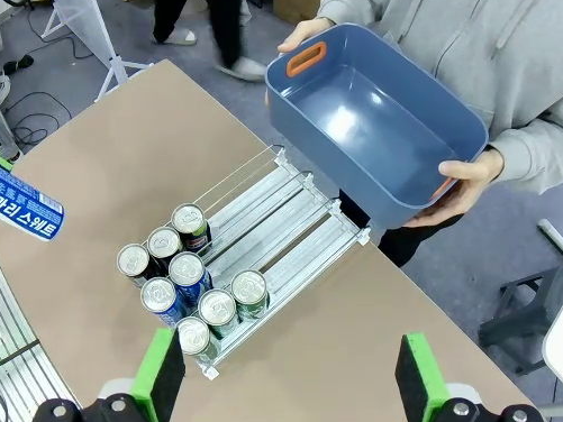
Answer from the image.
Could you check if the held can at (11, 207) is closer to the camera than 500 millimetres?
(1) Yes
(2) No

1

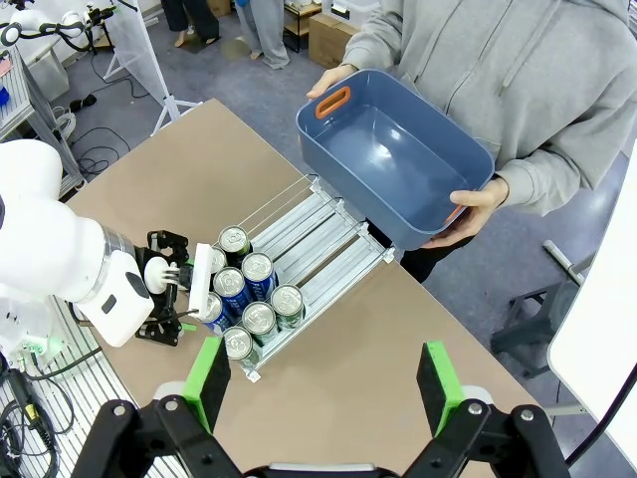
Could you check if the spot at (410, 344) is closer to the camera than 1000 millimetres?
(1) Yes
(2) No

1

